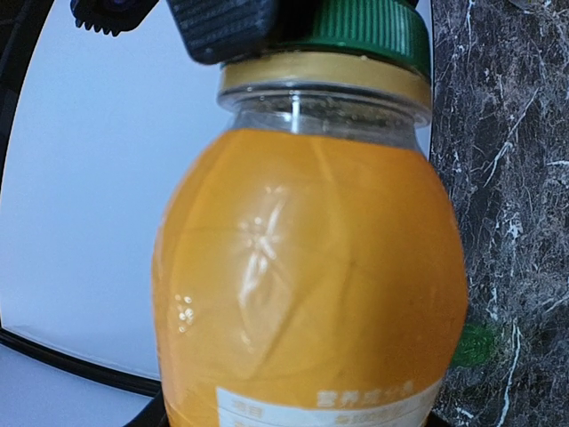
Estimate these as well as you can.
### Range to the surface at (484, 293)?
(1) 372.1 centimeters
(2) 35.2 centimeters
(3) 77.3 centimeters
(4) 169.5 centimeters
(2)

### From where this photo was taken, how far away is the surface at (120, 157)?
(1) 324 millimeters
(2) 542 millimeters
(2)

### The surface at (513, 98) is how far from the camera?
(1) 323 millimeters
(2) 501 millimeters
(1)

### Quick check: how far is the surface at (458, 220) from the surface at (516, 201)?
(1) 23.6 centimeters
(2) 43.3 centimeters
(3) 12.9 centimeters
(3)

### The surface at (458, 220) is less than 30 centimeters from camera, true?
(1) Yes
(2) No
(2)

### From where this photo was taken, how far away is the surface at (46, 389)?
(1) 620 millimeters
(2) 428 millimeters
(2)

